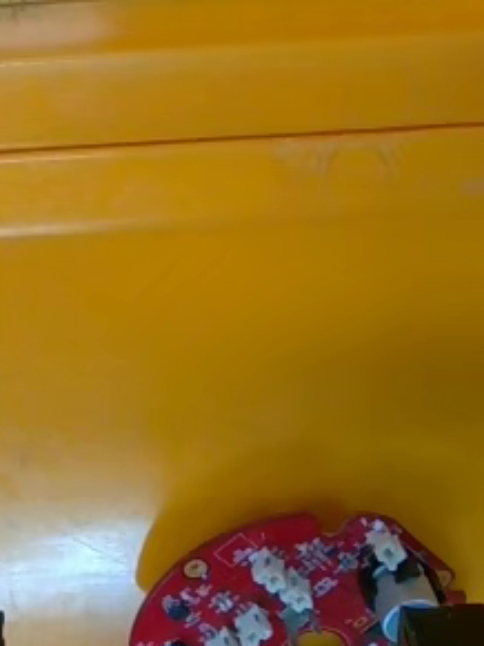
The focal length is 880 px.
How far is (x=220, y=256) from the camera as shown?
218 mm

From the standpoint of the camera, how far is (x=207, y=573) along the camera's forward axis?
23.8cm

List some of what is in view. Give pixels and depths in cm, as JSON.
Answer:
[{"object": "yellow bin", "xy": [234, 382], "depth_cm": 23.2}, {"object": "circuit board", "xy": [289, 624], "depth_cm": 25.1}]

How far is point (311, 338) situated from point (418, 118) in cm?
9.5

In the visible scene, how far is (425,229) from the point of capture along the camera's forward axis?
0.217 metres

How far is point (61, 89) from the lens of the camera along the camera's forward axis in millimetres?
137

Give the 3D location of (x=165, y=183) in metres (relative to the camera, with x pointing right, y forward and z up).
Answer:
(-0.013, 0.144, 0.023)

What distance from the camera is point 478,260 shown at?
22.1cm

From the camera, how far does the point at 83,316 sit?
22.3 cm

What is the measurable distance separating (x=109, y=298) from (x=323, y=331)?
0.055 meters

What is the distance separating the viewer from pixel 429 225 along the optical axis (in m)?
0.217

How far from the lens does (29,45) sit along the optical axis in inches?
5.78

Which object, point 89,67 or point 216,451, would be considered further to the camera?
point 216,451

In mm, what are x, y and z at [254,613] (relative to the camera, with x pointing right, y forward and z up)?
(3, 244, -77)

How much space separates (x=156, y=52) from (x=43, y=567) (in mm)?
169

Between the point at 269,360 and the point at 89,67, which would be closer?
the point at 89,67

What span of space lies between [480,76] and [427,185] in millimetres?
20
